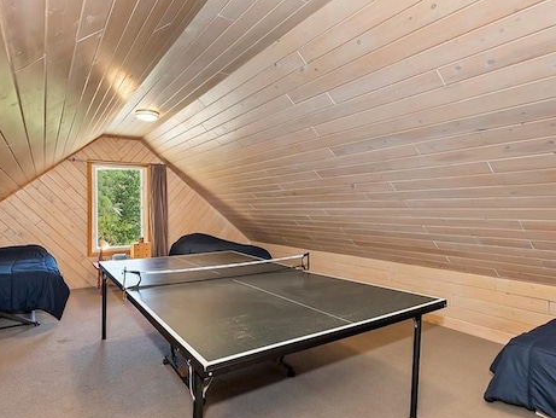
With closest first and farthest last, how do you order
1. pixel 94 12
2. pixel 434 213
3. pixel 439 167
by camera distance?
pixel 94 12
pixel 439 167
pixel 434 213

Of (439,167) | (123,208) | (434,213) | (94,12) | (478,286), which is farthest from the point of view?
(123,208)

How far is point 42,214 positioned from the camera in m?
5.24

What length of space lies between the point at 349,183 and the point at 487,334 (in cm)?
212

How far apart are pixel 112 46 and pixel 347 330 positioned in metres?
1.74

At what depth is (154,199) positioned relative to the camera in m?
6.02

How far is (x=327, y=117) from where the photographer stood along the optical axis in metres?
2.62

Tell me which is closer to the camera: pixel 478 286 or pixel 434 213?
pixel 434 213

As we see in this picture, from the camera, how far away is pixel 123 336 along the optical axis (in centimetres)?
361

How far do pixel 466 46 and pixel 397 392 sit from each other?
89.8 inches

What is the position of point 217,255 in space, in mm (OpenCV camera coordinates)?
(-761, 580, 4547)

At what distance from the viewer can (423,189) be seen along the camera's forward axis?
2.86m

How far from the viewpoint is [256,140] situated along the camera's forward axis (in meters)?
3.45

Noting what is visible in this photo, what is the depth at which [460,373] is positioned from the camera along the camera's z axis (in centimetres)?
298

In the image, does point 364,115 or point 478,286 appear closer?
point 364,115

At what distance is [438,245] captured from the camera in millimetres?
3615

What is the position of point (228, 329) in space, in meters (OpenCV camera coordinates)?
(-0.25, 0.59, 1.80)

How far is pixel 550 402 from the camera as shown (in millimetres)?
2348

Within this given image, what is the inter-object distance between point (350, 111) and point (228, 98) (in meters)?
1.08

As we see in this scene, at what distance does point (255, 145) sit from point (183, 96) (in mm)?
807

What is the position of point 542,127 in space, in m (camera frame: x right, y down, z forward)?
(1.35, -0.42, 1.92)

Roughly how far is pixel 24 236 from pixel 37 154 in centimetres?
260

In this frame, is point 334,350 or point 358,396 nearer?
point 358,396
